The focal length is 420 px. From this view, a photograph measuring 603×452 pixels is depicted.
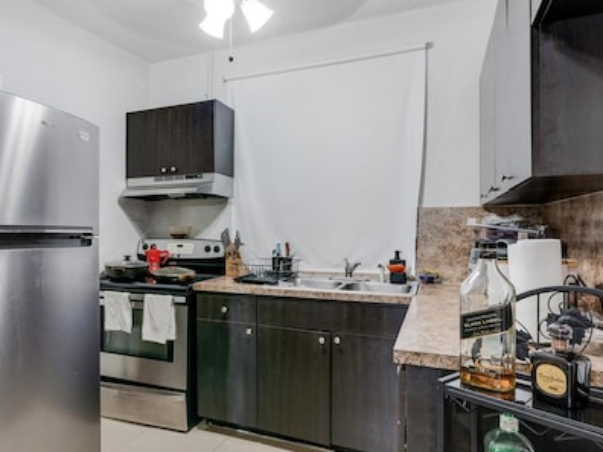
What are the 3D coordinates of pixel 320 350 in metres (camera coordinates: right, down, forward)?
(0.09, 0.70, 2.37)

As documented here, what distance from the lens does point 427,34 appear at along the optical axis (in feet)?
9.74

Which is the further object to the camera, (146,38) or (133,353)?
(146,38)

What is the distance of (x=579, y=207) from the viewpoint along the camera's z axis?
6.40 ft

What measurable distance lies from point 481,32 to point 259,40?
146cm

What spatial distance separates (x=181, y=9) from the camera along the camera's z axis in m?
2.69

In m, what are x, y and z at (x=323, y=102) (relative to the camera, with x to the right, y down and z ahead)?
(0.13, -0.86, 3.08)

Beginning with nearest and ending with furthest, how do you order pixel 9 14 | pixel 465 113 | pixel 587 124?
pixel 587 124
pixel 9 14
pixel 465 113

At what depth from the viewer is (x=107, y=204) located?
3.05m

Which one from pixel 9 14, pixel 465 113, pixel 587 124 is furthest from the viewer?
pixel 465 113

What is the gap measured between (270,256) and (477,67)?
70.8 inches

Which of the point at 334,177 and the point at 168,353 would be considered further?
the point at 334,177

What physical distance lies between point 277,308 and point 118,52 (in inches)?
93.0

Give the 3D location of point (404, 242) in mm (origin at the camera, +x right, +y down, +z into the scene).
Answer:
(636, 116, 2907)

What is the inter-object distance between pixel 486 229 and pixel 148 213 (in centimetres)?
252

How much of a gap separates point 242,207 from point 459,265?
59.8 inches

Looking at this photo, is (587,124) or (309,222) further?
(309,222)

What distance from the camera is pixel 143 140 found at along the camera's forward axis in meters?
3.20

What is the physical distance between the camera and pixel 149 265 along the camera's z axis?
110 inches

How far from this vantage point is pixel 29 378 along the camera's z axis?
4.61 ft

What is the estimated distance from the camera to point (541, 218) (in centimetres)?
267

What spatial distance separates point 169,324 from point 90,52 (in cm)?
205

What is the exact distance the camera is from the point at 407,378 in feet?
4.03
